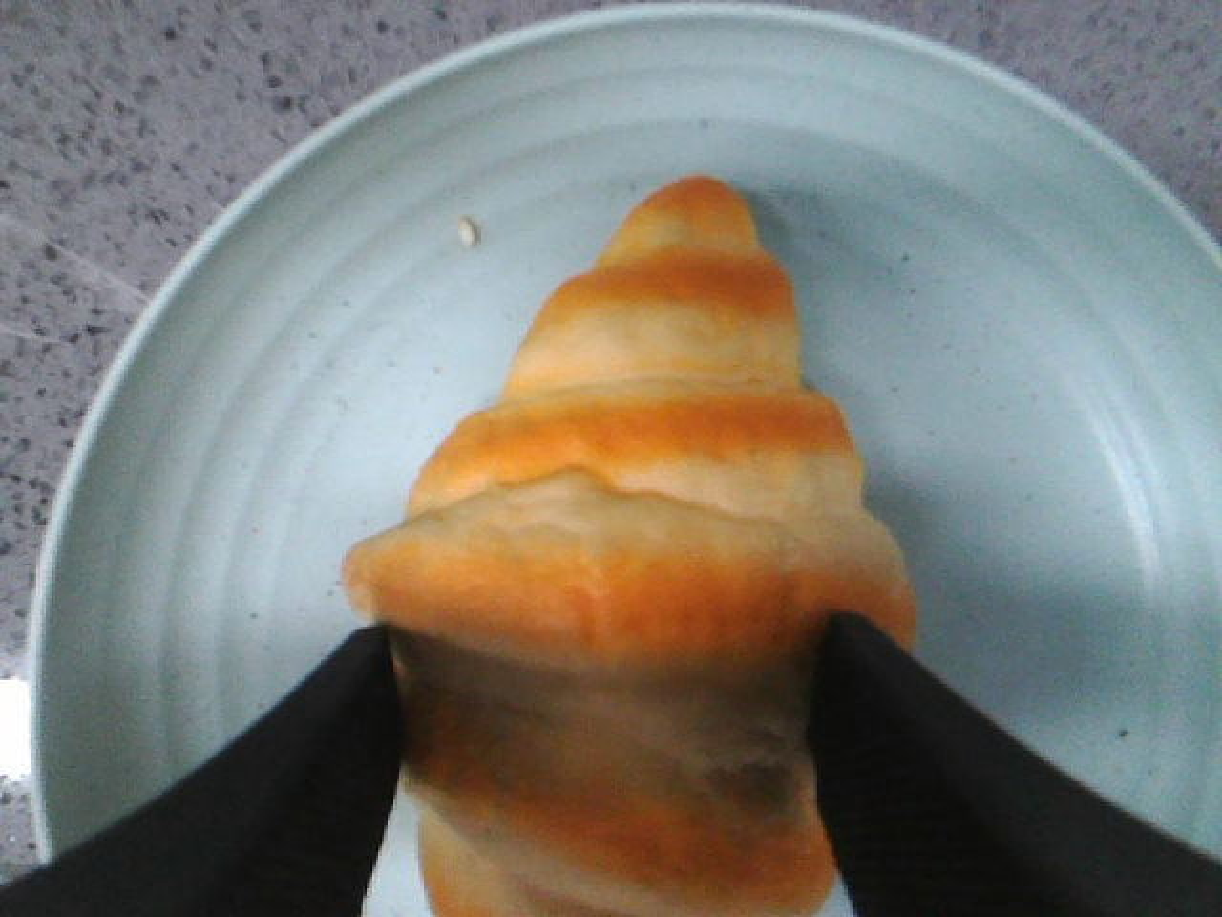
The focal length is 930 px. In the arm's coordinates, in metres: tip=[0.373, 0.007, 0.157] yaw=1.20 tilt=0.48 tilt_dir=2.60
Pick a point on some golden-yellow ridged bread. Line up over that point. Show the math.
Golden-yellow ridged bread: pixel (625, 553)
Spot straight below the gripper: (623, 692)
Gap right in the image ≈ 0.001 m
Gap up in the image ≈ 0.017 m
Image right, in the arm's axes = (cos(yaw), sin(yaw)) = (cos(1.20), sin(1.20)) = (0.362, 0.932)
Image up, in the arm's axes = (-sin(yaw), cos(yaw)) = (-0.932, 0.362)
Move = gap right × image right + gap up × image up = 0.001 × (0.362, 0.932) + 0.017 × (-0.932, 0.362) = (-0.015, 0.007) m
New position = tip + move = (0.373, 0.007) + (-0.015, 0.007) = (0.358, 0.014) m
Distance to move = √((-0.015)² + 0.007²) = 0.017 m
Lined up before moving (within 0.02 m)? 0.017 < 0.02, so yes
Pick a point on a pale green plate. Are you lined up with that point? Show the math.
Pale green plate: pixel (1012, 297)
Spot straight below the gripper: (623, 692)
Gap right in the image ≈ 0.077 m
Gap up in the image ≈ 0.060 m
Image right, in the arm's axes = (cos(yaw), sin(yaw)) = (cos(1.20), sin(1.20)) = (0.362, 0.932)
Image up, in the arm's axes = (-sin(yaw), cos(yaw)) = (-0.932, 0.362)
Move = gap right × image right + gap up × image up = 0.077 × (0.362, 0.932) + 0.060 × (-0.932, 0.362) = (-0.028, 0.093) m
New position = tip + move = (0.373, 0.007) + (-0.028, 0.093) = (0.345, 0.100) m
Distance to move = √((-0.028)² + 0.093²) = 0.097 m
Lined up (within 0.02 m)? 0.097 ≥ 0.02, so no
